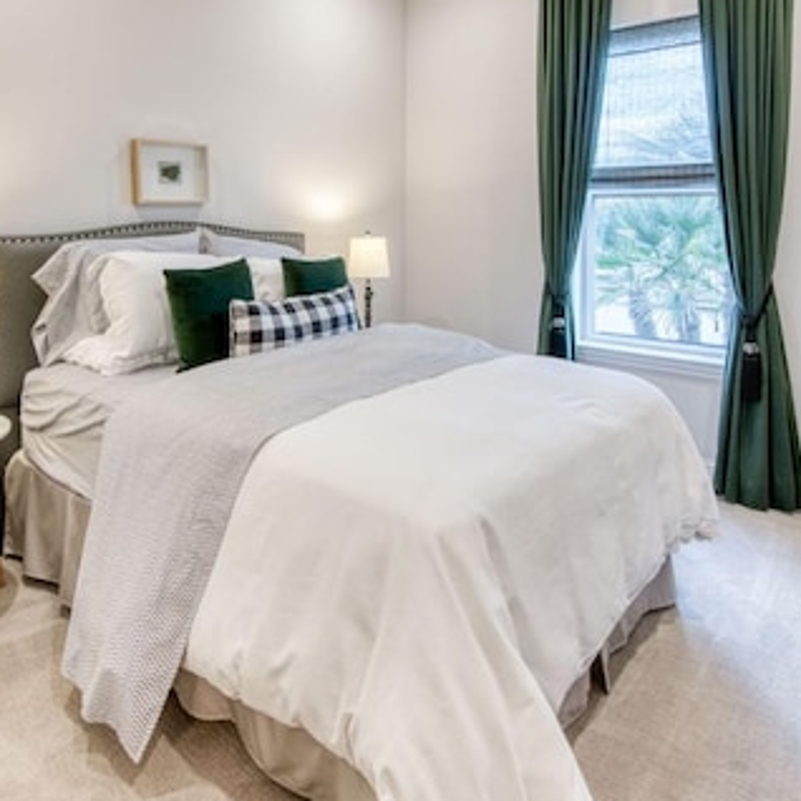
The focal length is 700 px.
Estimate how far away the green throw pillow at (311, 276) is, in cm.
323.0
